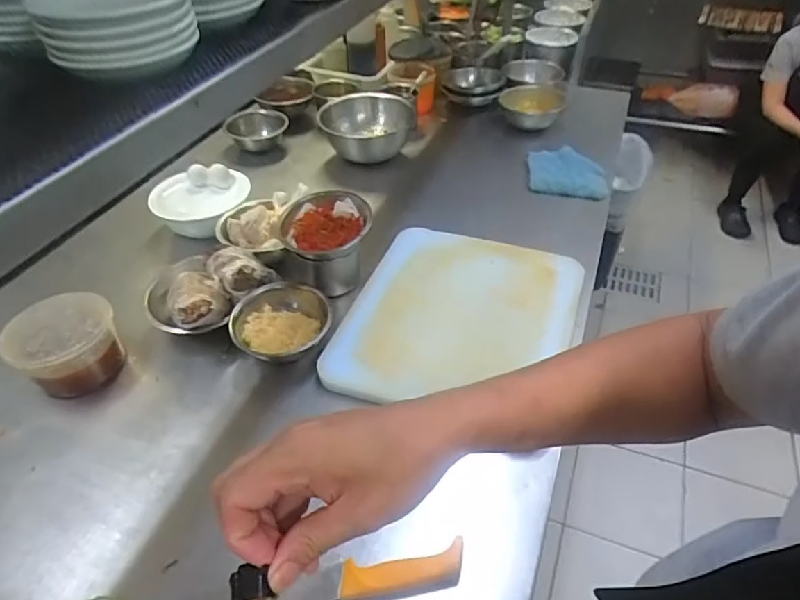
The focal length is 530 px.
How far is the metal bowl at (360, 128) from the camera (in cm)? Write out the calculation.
Edges: (316, 123), (415, 123)
Actual size ≈ 23.5 cm
Size in pixels = 415 − 316 = 99 px
Depth = focal length × actual size ÷ size in pixels = 530 × 23.5 ÷ 99 = 125.8 cm
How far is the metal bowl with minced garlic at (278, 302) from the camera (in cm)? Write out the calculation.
Edges: (228, 321), (332, 321)
Actual size ≈ 16.1 cm
Size in pixels = 332 − 228 = 104 px
Depth = focal length × actual size ÷ size in pixels = 530 × 16.1 ÷ 104 = 82.0 cm
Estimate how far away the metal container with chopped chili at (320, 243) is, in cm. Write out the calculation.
Edges: (329, 190), (329, 297)
Actual size ≈ 18.6 cm
Size in pixels = 297 − 190 = 107 px
Depth = focal length × actual size ÷ size in pixels = 530 × 18.6 ÷ 107 = 92.1 cm
